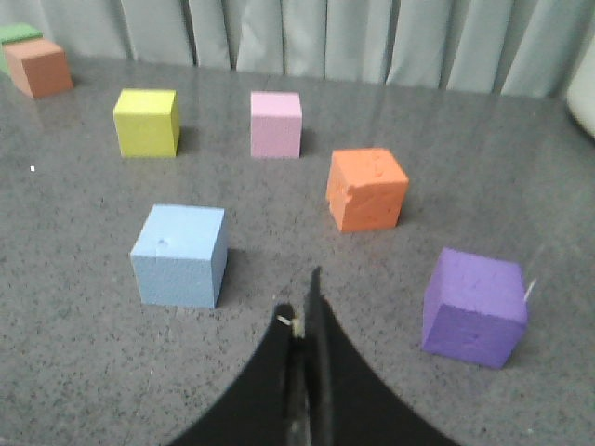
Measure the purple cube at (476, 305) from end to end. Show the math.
True size ~ 7.9 cm
Endpoints: (464, 360), (487, 258)
Apparent size = sqrt((487 - 464)**2 + (360 - 258)**2) = 105 px
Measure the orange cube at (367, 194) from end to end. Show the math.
True size ~ 8.1 cm
Endpoints: (365, 149), (370, 229)
Apparent size = sqrt((370 - 365)**2 + (229 - 149)**2) = 80 px
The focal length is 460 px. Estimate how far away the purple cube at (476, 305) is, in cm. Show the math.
Distance from the camera = focal length * true size / apparent size = 460 * 7.9 / 105 = 34.6 cm
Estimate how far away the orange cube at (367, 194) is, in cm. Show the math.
Distance from the camera = focal length * true size / apparent size = 460 * 8.1 / 80 = 46.6 cm
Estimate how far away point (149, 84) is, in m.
0.71
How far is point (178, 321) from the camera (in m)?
0.37
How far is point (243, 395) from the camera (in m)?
0.07
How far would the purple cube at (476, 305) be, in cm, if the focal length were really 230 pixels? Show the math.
Distance from the camera = focal length * true size / apparent size = 230 * 7.9 / 105 = 17.3 cm
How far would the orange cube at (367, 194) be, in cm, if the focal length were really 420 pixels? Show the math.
Distance from the camera = focal length * true size / apparent size = 420 * 8.1 / 80 = 42.5 cm
